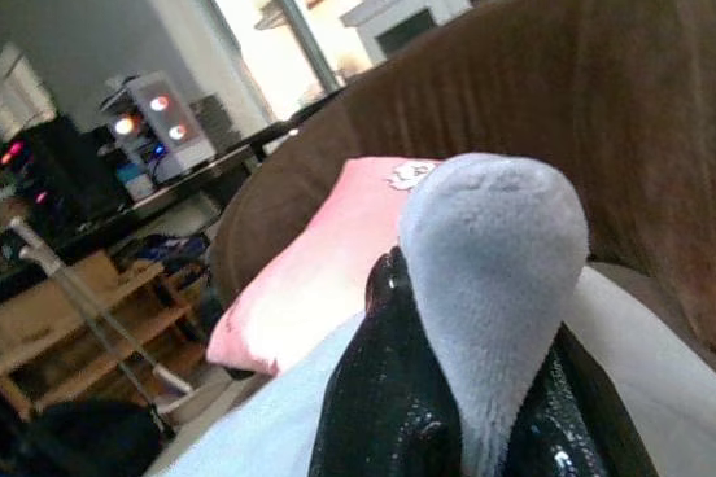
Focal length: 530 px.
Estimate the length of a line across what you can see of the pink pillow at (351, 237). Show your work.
True span ≈ 35.3 cm
Endpoints: (247, 368), (414, 160)
Span in pixels = sqrt((414 - 247)^2 + (368 - 160)^2) = 267 px
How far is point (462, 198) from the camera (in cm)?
6.2
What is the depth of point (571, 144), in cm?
63.3
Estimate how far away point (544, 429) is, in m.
0.057
